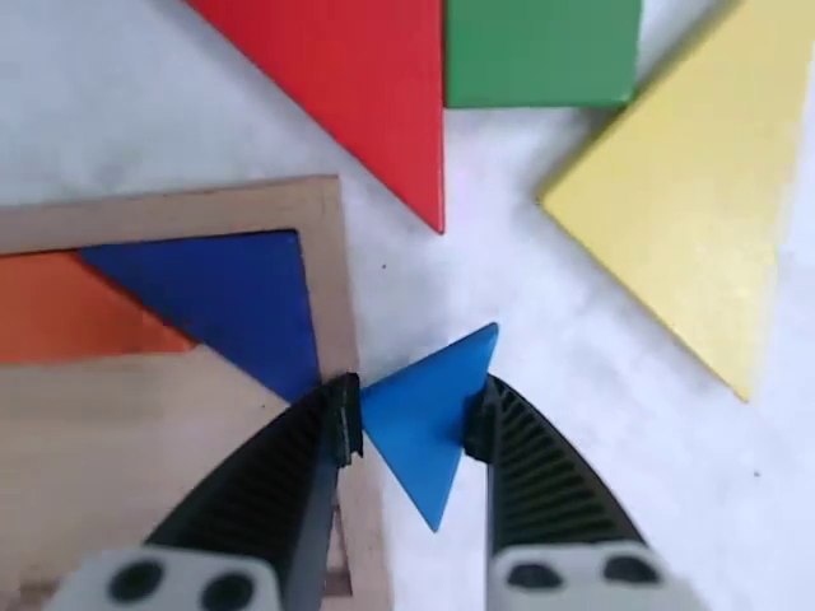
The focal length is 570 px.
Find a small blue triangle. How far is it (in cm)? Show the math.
Position in the image: (427, 446)
Edge pixels: (361, 394), (464, 427)
Size in the image = √((464 - 361)² + (427 - 394)²) = 108 px
Real size ≈ 2.4 cm
Depth = focal length × real size / size in the image = 570 × 2.4 / 108 = 12.7 cm
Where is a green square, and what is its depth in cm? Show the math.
Position in the image: (543, 52)
Edge pixels: (445, 54), (637, 54)
Size in the image = 637 - 445 = 192 px
Real size ≈ 3.6 cm
Depth = focal length × real size / size in the image = 570 × 3.6 / 192 = 10.7 cm
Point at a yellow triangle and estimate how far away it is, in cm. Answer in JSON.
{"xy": [695, 191], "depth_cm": 11.9}
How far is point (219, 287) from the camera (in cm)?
13.0
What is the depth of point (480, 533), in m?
0.160
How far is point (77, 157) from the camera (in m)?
0.122
